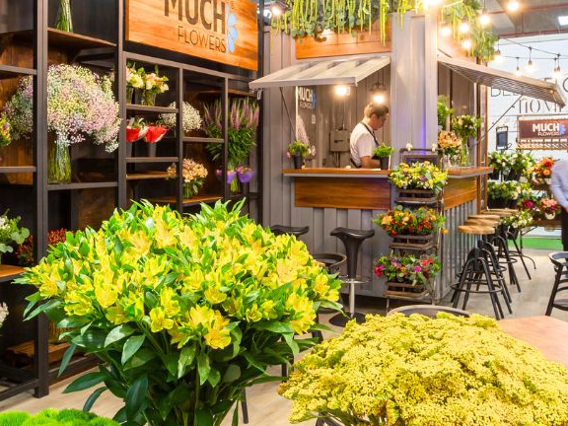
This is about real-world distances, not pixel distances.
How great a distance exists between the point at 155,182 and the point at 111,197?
622 mm

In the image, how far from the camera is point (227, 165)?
5895mm

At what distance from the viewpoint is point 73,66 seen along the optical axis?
4051 millimetres

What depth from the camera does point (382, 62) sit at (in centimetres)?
606

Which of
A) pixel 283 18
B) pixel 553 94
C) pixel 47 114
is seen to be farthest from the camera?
pixel 553 94

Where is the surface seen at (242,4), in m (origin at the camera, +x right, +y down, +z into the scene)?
(-0.42, -2.08, 6.01)

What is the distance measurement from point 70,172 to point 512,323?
288 cm

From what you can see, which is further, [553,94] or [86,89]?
[553,94]

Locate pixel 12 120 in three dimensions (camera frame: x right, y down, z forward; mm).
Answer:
(-1730, -587, 3799)

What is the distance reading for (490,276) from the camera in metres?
5.82

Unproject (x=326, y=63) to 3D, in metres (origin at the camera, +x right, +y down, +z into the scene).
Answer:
(0.43, -1.54, 6.33)

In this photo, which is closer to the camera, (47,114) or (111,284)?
(111,284)

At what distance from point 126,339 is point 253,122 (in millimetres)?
5503

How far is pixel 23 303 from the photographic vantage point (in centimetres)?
412

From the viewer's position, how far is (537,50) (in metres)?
13.2

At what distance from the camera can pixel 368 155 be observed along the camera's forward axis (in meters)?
6.29

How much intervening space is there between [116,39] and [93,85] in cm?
52

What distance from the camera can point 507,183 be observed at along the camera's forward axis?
9.31 m

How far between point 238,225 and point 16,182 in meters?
3.19

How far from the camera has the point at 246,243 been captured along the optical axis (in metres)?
1.14

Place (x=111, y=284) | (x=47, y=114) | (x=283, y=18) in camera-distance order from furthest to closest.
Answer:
(x=283, y=18), (x=47, y=114), (x=111, y=284)

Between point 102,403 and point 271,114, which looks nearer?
point 102,403

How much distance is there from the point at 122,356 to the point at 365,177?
17.5 feet
